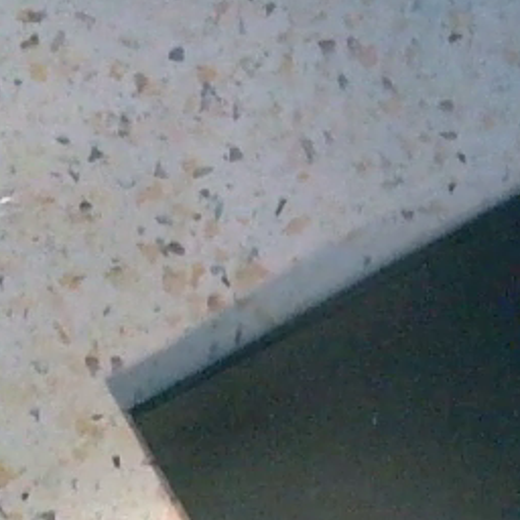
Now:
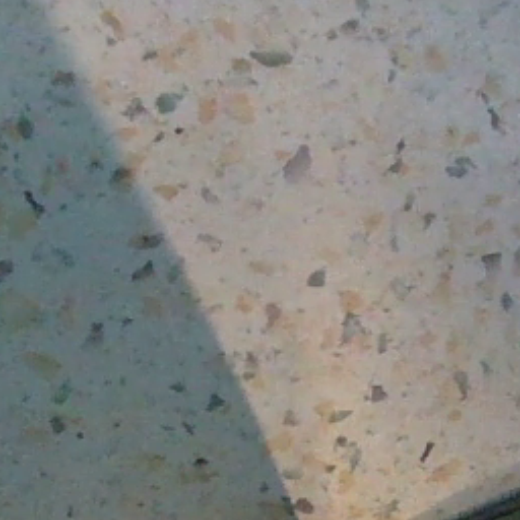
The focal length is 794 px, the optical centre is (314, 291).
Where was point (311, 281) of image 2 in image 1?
[172, 56]
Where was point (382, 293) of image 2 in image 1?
[234, 69]
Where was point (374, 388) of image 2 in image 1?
[232, 149]
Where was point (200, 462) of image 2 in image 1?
[84, 204]
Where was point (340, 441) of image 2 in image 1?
[204, 194]
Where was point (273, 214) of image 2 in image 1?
out of view
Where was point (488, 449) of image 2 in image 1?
[335, 208]
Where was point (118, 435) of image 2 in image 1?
[14, 179]
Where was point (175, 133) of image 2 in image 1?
out of view
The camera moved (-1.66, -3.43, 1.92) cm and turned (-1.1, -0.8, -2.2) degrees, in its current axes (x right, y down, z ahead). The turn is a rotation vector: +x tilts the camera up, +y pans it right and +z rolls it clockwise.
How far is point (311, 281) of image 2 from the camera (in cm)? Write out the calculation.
Match in image 1: (172, 56)
Lens distortion: small
Without the rotation = (172, 56) rotated by (1.1, 0.8, 2.2) degrees = (192, 35)
Parallax in y = 35 - 281 = -246 px
Pixels from centre = 35 - 291 = -256 px
Depth = (focal length * move down - pixels from centre * move ahead) / parallax = (794 * (-3.43) - (-256) * 1.92) / (-246) = (-2723.42 - (-491.52)) / (-246) = -2231.9 / (-246) = 9.1 cm
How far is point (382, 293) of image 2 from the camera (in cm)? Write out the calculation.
Match in image 1: (234, 69)
Lens distortion: small
Without the rotation = (234, 69) rotated by (1.1, 0.8, 2.2) degrees = (254, 50)
Parallax in y = 50 - 293 = -243 px
Pixels from centre = 50 - 291 = -241 px
Depth = (focal length * move down - pixels from centre * move ahead) / parallax = (794 * (-3.43) - (-241) * 1.92) / (-243) = (-2723.42 - (-462.72)) / (-243) = -2260.7 / (-243) = 9.3 cm
